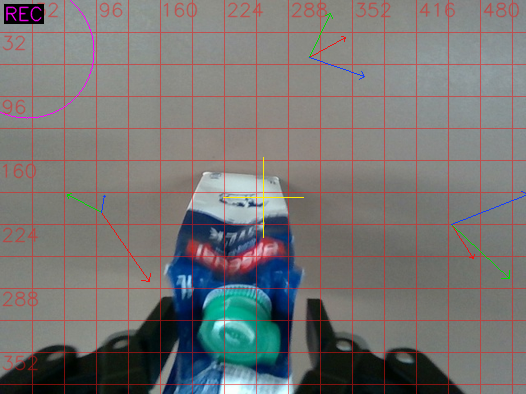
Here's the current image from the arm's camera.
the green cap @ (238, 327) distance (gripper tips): 3.3 cm
